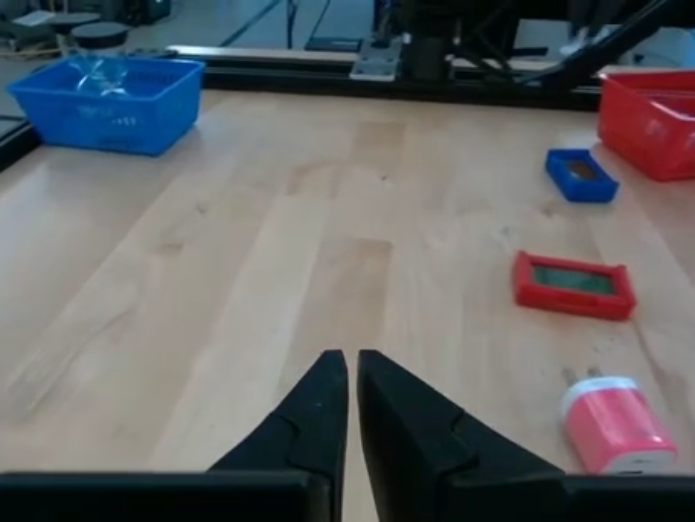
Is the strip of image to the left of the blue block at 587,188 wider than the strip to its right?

Yes.

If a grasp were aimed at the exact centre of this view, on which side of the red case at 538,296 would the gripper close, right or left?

Left.

